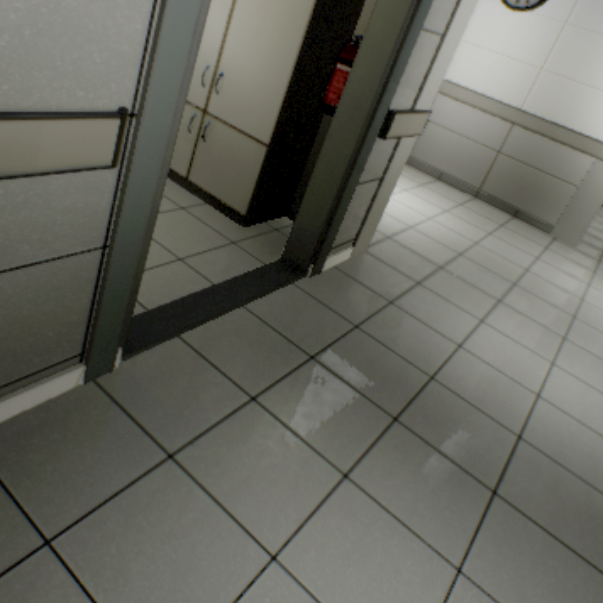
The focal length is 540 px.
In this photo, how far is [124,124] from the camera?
1.55m

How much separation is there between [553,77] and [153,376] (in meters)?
5.62

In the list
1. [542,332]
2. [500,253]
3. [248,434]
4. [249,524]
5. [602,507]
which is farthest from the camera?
[500,253]

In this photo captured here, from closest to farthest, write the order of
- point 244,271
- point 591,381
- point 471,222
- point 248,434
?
point 248,434 → point 244,271 → point 591,381 → point 471,222

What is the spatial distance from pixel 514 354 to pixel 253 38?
2.64 meters

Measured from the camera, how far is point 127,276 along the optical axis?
2.02m

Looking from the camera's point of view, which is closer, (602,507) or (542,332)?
(602,507)

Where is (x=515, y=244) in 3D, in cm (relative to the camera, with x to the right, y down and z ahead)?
(217, -62, 563)

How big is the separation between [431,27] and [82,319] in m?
2.49

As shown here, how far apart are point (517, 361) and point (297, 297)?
1469mm

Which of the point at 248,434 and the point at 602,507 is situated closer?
the point at 248,434

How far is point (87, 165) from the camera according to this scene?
5.02 feet

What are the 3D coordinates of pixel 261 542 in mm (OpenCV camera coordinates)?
(-140, 788, 1932)

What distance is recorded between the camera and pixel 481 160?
256 inches

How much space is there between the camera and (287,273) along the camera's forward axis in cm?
344

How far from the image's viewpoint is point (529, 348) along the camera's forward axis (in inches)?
150

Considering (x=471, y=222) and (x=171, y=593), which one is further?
(x=471, y=222)

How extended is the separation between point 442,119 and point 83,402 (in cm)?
582

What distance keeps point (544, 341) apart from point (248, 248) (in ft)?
7.14

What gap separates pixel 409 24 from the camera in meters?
2.73

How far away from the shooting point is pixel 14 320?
172 cm

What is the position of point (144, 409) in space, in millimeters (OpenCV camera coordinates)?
(-629, 412, 2202)

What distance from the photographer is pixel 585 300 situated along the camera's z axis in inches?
194
